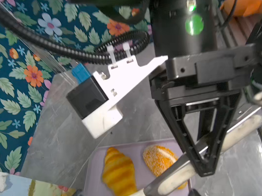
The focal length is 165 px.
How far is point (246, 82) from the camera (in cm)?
12.5
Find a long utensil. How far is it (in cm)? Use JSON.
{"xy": [173, 178], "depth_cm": 15.8}
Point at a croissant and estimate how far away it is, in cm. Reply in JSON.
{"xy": [118, 172], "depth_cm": 37.6}
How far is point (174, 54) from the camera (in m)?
0.139
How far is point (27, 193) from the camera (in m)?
0.317
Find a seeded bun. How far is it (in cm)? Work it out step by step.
Pixel: (159, 160)
Edge pixels: (147, 166), (168, 148)
Apparent span = sqrt((168 - 147)^2 + (166 - 148)^2) = 28 px
Real span: about 5.7 cm
Distance = focal length * real span / apparent span = 165 * 5.7 / 28 = 33.6 cm
